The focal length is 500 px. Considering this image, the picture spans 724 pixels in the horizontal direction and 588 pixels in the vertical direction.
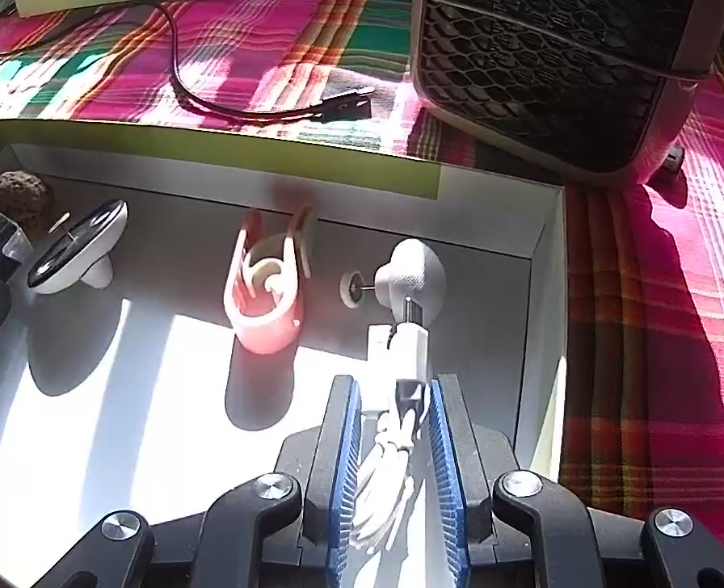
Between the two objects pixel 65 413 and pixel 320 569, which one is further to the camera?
pixel 65 413

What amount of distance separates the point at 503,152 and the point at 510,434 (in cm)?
11.8

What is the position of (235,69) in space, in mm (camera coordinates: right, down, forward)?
(-70, -120, 244)

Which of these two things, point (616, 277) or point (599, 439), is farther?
point (616, 277)

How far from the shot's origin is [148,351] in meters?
0.149

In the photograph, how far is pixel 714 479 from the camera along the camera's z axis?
12.0 cm

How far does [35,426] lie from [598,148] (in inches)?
8.56

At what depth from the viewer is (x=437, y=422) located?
0.339ft

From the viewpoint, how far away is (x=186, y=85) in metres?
0.234

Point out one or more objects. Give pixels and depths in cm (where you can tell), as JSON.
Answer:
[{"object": "pink clip", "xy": [267, 288], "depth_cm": 14.3}, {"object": "grey fan", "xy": [570, 14], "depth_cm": 13.4}, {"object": "small white round-headed gadget", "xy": [416, 270], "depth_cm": 13.5}, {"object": "bundled white cable", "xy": [388, 450]}]

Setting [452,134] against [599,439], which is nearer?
[599,439]

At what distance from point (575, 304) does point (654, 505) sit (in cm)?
7.3

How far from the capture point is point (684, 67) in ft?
0.405

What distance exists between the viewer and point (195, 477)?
0.419 feet

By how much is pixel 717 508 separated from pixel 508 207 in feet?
0.390

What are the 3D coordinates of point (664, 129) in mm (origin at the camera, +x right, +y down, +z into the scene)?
(106, -57, 144)

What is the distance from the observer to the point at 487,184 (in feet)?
0.473

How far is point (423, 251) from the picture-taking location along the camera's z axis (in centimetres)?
13.8
